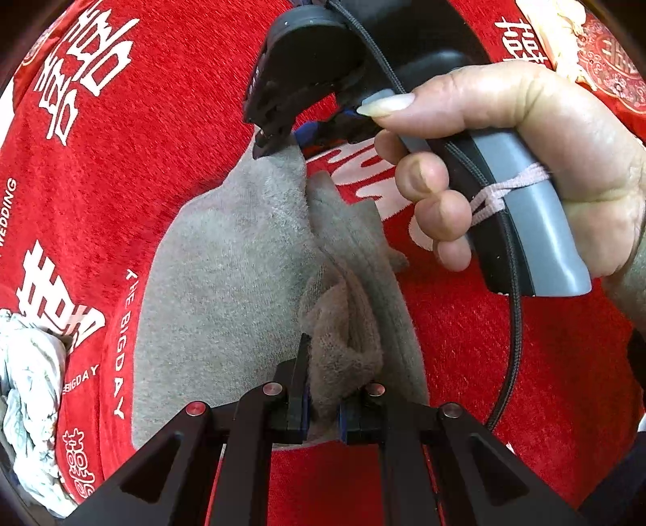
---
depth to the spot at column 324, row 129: 16.4 cm.
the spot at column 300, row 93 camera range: 10.8 cm.
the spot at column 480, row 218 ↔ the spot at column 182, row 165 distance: 33.1 cm.
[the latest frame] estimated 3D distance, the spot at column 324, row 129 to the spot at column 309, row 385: 16.9 cm.
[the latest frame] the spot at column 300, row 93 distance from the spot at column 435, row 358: 17.2 cm.
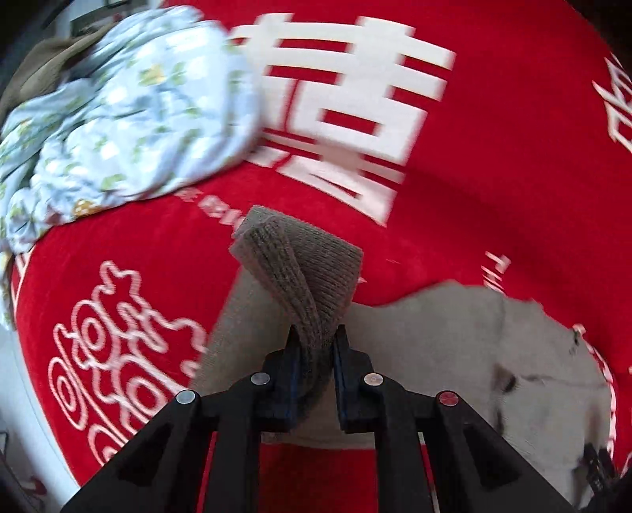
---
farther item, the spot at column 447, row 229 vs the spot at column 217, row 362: The spot at column 447, row 229.
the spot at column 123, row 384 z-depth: 13.1 cm.
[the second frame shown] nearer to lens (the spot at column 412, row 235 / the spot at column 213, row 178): The spot at column 213, row 178.
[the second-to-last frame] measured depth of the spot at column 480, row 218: 7.2 cm.
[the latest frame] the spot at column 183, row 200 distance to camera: 24.6 cm.
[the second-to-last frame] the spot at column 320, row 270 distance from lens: 12.8 cm.
